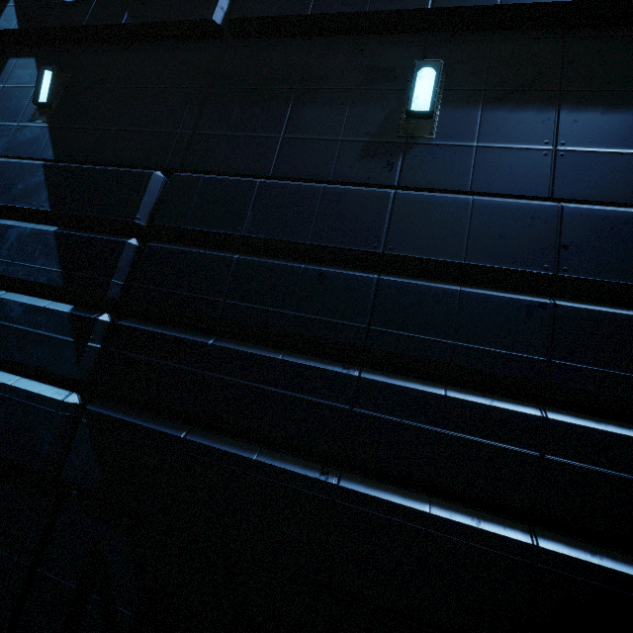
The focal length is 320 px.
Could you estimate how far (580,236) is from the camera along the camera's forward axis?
110 inches

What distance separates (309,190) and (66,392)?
11.3 ft

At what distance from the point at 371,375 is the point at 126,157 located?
14.5 feet

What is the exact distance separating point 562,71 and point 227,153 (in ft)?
12.8

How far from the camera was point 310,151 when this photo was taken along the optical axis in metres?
3.82

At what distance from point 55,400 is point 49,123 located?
4.34 meters

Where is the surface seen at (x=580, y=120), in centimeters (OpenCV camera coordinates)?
(274, -204, 329)

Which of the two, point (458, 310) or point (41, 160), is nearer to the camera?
point (458, 310)

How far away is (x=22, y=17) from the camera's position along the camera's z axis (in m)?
5.36

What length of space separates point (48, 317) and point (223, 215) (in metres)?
2.35

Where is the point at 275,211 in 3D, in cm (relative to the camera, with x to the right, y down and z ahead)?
(-45, -115, 345)

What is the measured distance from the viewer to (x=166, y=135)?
434 centimetres

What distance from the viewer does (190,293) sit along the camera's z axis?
3.39 metres

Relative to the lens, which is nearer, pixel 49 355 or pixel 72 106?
pixel 49 355

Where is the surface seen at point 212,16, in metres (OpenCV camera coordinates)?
(-1.47, -4.22, 4.45)

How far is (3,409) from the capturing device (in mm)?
3463

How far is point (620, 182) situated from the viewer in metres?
3.05

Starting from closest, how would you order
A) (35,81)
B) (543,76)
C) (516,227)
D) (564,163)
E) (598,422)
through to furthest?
(598,422), (516,227), (564,163), (543,76), (35,81)

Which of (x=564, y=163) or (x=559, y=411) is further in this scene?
(x=564, y=163)

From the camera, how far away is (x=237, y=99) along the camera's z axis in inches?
167

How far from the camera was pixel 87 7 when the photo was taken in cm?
507

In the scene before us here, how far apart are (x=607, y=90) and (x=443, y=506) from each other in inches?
175

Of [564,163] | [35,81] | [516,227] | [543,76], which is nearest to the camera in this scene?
[516,227]
